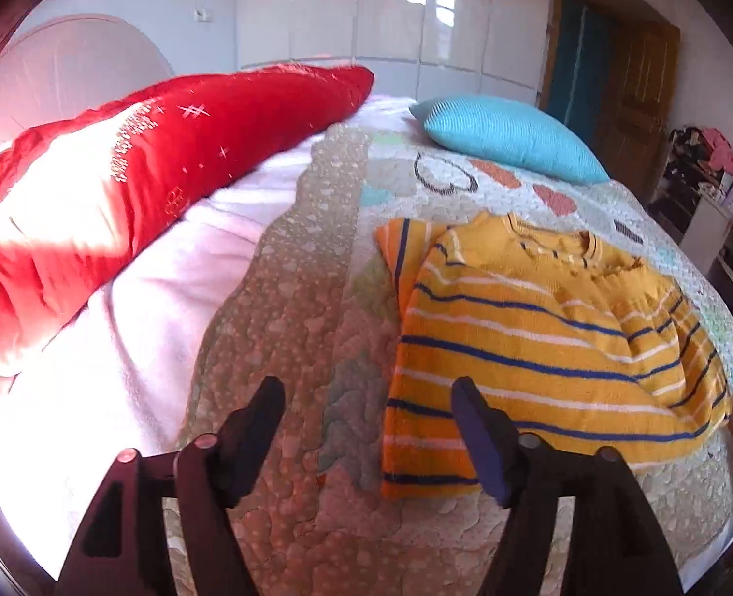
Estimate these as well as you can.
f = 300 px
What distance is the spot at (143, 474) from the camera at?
5.3 centimetres
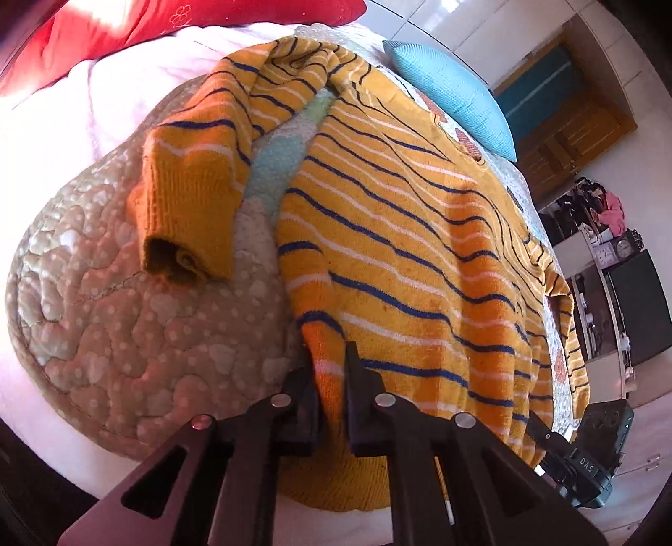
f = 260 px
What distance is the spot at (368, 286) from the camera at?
14.1 centimetres
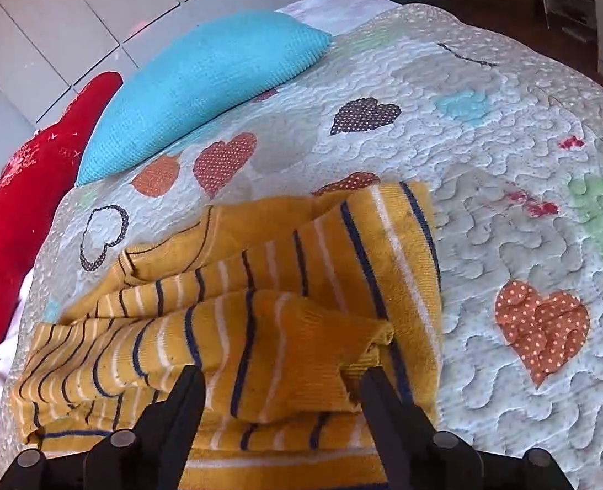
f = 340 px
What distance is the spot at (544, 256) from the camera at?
16.8 centimetres
